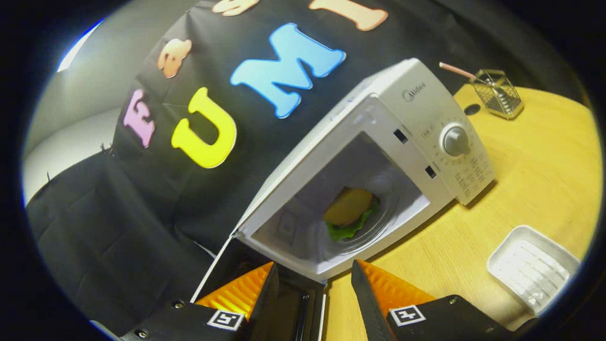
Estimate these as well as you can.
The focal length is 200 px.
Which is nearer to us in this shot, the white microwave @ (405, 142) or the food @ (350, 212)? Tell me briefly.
The white microwave.
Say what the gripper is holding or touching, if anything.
Nothing visible
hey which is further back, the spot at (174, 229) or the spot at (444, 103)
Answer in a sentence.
The spot at (174, 229) sits farther back.
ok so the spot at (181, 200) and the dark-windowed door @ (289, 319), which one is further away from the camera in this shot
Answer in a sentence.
The spot at (181, 200) is farther.
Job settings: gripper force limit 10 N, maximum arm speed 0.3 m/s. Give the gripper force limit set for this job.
10 N
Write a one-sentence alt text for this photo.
A wrist-camera view of a white microwave with its door open and a burger-like item inside, on a wooden table in front of a black backdrop with colorful letters.
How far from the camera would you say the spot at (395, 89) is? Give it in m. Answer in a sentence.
The depth is 0.188 m.
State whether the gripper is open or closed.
Open
